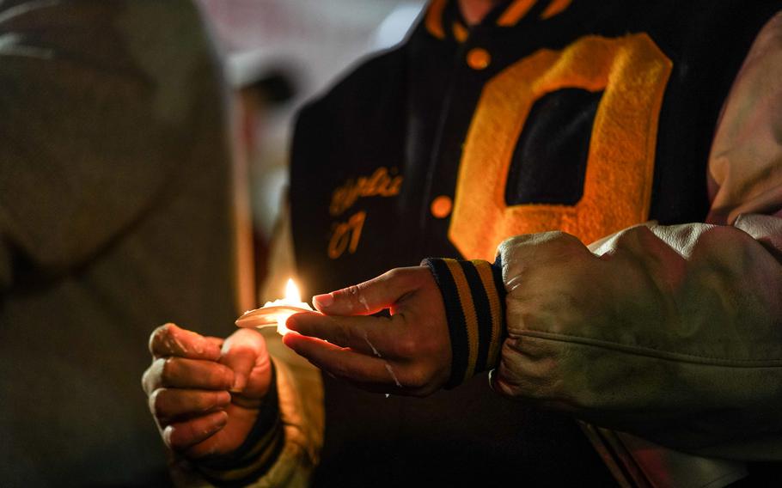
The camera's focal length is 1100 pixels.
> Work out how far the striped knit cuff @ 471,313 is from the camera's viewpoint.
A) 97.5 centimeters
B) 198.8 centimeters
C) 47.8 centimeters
A)
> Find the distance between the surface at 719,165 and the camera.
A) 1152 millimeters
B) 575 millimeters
A)
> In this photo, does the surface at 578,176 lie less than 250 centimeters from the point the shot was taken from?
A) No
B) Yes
B)
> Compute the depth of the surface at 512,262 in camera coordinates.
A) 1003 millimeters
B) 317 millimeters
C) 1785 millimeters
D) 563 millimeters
A)
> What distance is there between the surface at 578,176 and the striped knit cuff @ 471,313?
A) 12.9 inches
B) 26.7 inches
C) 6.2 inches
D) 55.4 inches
A)
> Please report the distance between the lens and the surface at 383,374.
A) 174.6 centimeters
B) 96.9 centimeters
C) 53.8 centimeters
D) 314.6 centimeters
B)
